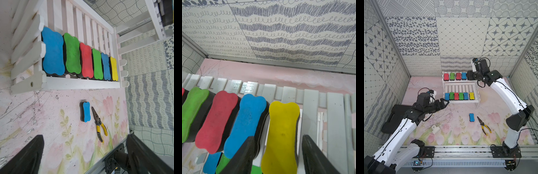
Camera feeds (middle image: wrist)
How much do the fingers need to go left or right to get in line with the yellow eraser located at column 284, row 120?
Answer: 0.3 inches right
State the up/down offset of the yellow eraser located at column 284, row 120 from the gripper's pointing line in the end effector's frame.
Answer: 0.2 inches up
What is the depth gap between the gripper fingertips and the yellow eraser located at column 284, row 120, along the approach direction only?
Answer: 0.8 inches
